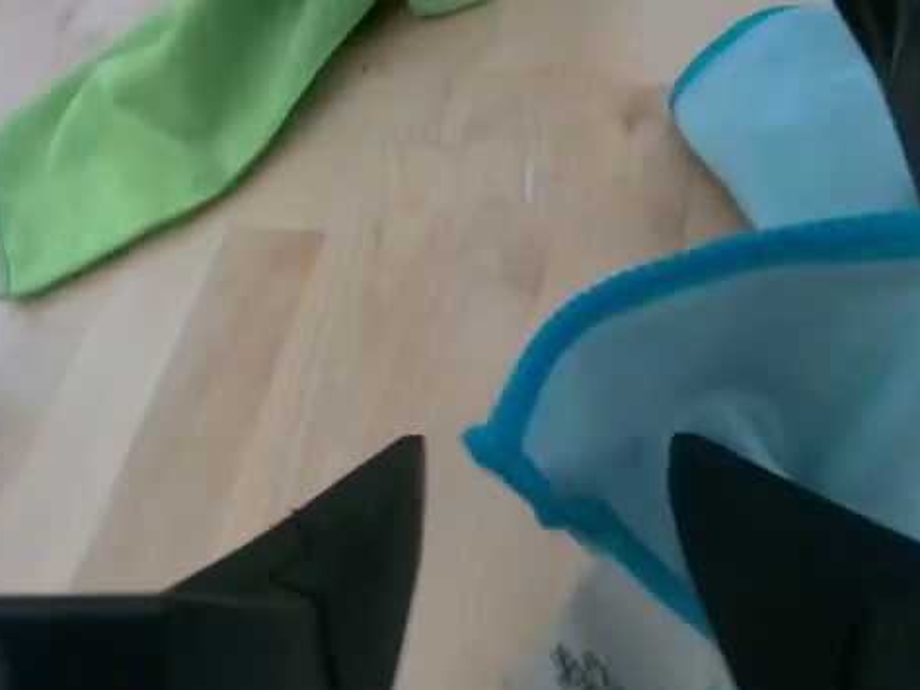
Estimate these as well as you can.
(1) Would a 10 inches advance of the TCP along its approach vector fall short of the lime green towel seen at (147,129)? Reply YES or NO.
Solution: NO
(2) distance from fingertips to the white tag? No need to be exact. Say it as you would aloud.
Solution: four inches
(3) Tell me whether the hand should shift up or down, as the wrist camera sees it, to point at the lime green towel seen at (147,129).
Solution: up
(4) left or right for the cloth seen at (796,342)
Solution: right
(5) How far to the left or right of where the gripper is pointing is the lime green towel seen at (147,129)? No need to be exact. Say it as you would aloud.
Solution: left by seven inches
